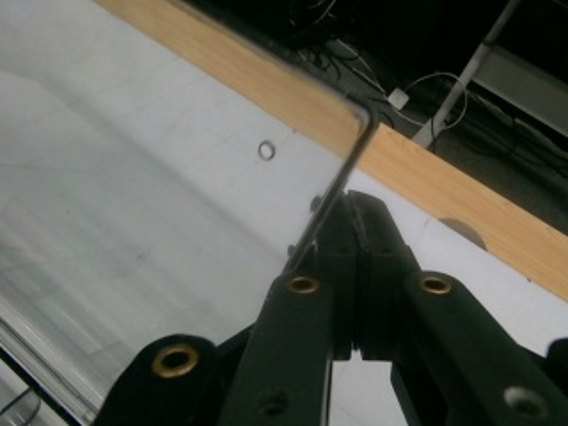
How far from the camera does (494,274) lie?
0.251 metres

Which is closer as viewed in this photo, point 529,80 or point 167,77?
point 167,77

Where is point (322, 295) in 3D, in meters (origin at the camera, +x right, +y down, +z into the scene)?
(0.007, 0.015, 0.069)

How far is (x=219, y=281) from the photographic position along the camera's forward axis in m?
0.212

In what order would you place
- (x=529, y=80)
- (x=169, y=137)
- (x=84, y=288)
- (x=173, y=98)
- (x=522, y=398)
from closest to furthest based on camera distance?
(x=522, y=398) → (x=84, y=288) → (x=169, y=137) → (x=173, y=98) → (x=529, y=80)

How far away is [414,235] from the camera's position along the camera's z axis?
0.259 metres

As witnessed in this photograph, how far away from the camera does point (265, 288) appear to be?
21.4cm

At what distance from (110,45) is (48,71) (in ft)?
0.185

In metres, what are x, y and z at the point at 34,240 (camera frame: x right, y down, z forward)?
(-0.127, 0.014, 0.207)

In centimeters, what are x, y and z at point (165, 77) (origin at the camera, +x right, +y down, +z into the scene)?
(-9.2, -10.7, 31.1)

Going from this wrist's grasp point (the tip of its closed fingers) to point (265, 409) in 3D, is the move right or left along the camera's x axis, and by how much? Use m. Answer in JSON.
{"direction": "left", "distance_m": 0.020}

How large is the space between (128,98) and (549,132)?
5.314 ft

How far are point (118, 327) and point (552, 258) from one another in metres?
0.318

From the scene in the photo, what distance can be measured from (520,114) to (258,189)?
1.537m

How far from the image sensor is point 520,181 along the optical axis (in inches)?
57.91

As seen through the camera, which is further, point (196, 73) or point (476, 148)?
point (476, 148)

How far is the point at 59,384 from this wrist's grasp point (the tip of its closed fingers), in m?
0.103

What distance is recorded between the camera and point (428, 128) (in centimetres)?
149.2

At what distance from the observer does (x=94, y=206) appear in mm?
226

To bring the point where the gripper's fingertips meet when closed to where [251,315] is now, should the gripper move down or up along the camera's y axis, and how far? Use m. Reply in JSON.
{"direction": "down", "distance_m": 0.047}

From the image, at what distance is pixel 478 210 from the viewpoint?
1.030 feet

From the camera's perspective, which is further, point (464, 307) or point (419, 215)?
point (419, 215)

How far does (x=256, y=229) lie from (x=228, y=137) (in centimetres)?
8.2

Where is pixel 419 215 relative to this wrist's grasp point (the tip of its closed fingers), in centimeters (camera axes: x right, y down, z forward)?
(8.0, -0.5, 16.0)

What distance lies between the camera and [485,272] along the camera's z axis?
0.821ft

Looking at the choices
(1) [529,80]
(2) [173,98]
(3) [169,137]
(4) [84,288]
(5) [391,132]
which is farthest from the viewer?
(1) [529,80]

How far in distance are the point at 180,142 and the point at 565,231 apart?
5.090 ft
